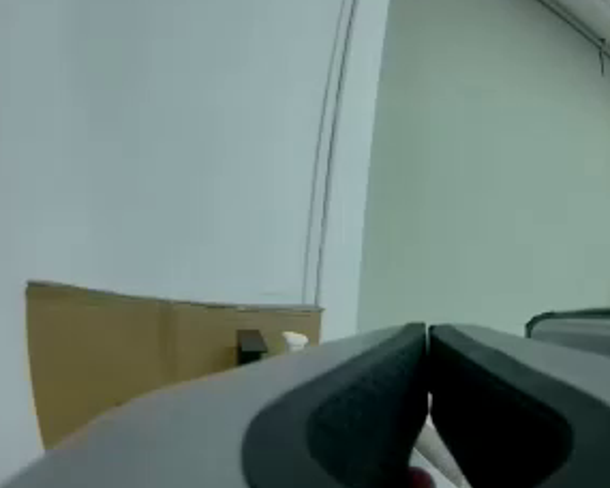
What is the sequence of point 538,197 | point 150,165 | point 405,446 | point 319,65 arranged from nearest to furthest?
point 405,446
point 150,165
point 319,65
point 538,197

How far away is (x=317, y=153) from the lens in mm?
757

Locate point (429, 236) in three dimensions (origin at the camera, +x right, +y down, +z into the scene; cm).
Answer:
(41.4, -1.6, 105.1)

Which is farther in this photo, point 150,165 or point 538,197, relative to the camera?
point 538,197

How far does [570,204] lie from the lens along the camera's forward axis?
49.76 inches

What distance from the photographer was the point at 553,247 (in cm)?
123.9

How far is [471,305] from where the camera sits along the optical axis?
3.675ft

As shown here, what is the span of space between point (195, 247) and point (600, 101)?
2.346 m

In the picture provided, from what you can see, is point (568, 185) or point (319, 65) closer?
point (319, 65)

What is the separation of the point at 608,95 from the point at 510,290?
5.598 feet

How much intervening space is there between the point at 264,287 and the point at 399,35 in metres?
0.952

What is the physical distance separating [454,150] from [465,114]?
0.170m

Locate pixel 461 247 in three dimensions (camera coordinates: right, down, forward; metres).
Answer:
(0.557, 0.029, 1.090)

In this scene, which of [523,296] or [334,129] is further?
[523,296]

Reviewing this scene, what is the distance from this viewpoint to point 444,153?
3.429 feet

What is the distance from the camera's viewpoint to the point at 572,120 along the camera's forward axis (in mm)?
1251

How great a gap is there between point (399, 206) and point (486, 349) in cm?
97.7

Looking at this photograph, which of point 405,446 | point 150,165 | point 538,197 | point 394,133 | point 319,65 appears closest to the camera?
point 405,446

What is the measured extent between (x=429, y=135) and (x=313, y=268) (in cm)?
64.5

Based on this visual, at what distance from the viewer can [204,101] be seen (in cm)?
69.0

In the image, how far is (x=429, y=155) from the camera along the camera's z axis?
40.54 inches

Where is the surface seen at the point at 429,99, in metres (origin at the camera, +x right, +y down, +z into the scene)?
(0.423, -0.517, 1.014)

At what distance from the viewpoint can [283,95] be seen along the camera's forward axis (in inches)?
28.64
